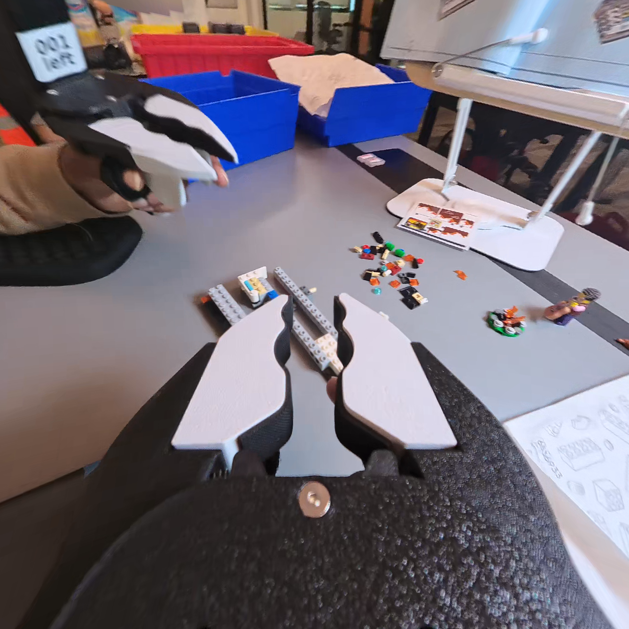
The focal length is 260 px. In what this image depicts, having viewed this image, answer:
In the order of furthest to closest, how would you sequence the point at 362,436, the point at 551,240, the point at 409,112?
the point at 409,112, the point at 551,240, the point at 362,436

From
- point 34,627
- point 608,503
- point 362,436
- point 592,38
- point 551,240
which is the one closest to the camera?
point 34,627

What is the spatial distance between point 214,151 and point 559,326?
363mm

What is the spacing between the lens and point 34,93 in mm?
205

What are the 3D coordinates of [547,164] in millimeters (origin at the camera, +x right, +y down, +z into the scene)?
(1341, -861, 1516)

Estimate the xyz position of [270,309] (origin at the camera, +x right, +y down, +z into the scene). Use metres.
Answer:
(-0.019, -0.002, 0.113)

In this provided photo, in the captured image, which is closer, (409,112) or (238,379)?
(238,379)

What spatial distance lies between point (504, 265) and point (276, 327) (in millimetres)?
349

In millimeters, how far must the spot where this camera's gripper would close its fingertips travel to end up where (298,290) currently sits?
129

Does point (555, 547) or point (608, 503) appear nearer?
point (555, 547)

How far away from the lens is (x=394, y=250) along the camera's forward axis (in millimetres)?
345

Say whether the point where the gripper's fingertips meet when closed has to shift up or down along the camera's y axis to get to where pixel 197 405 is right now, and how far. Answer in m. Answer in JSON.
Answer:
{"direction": "down", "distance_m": 0.033}

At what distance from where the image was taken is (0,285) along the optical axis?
0.910ft

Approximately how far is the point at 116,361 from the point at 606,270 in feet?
1.831

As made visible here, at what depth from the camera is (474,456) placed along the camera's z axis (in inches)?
2.37

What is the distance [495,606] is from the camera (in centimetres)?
3.8

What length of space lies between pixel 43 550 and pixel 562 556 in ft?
0.734

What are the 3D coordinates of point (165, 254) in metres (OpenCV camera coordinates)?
(-0.181, -0.074, 0.322)

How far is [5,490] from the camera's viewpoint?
166mm

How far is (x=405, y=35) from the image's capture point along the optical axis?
0.328 metres

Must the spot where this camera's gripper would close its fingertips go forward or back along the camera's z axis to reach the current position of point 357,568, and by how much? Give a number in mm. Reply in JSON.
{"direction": "back", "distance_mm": 103}

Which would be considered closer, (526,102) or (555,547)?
(555,547)

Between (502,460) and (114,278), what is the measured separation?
0.358m

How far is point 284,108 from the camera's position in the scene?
0.483 m

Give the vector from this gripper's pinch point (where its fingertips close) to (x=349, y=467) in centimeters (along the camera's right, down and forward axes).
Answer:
(2.4, 11.3, 3.7)

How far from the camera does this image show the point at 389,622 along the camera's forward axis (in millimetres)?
37
